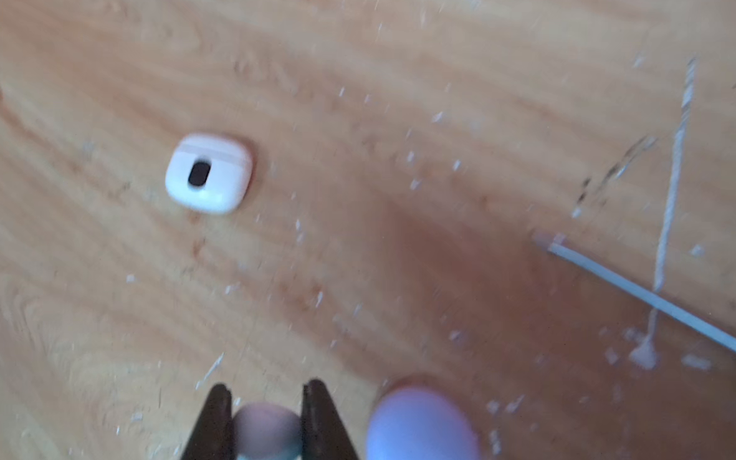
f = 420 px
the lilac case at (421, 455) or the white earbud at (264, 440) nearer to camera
white earbud

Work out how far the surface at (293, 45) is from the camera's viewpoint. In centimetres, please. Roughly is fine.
30

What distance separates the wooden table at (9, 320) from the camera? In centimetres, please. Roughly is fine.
23

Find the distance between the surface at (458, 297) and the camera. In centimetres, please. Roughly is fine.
25

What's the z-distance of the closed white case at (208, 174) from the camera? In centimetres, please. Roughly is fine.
24

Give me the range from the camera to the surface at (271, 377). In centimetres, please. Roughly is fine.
23

